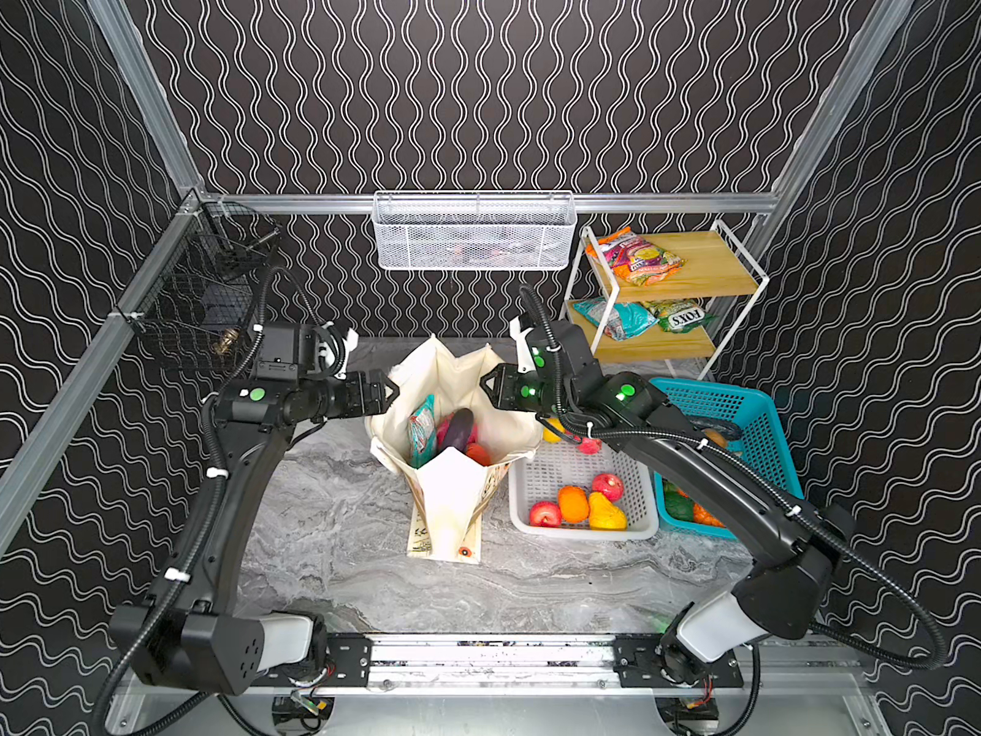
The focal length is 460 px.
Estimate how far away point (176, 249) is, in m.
0.831
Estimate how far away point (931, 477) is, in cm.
63.6
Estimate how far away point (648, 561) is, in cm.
86.9
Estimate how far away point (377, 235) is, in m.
0.894
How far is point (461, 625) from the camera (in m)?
0.802
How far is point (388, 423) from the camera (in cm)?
82.7
